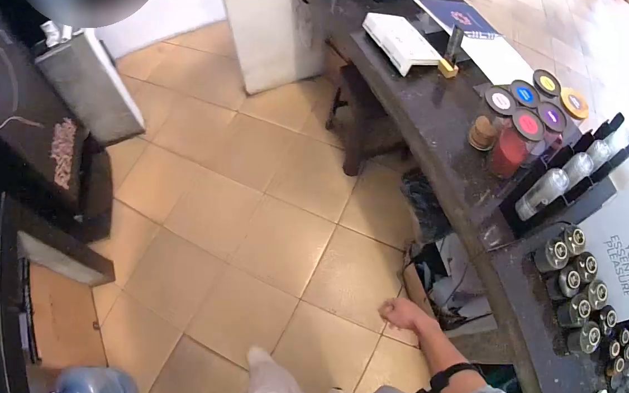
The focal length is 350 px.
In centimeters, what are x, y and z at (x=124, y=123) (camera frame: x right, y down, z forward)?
(-113.3, -42.9, 180.4)

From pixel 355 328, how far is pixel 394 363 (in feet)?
0.828

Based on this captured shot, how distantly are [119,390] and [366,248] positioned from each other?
1323 millimetres

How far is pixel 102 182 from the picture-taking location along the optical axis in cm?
168.4

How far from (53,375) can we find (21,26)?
1.635 m

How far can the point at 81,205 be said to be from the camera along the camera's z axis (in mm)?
1405

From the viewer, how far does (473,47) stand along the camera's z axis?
36.72 inches

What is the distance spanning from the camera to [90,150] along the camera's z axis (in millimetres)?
1595

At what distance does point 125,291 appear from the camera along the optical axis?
5.053ft

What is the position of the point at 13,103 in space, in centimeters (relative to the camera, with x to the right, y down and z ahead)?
(-114.7, -34.1, 90.7)

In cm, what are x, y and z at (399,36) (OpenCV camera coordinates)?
(27.5, -49.3, 97.5)

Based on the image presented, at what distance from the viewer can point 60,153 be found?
1.248 meters

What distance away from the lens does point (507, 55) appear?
3.219ft

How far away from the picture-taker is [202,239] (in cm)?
168.1

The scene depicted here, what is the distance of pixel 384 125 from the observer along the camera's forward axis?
66.60 inches
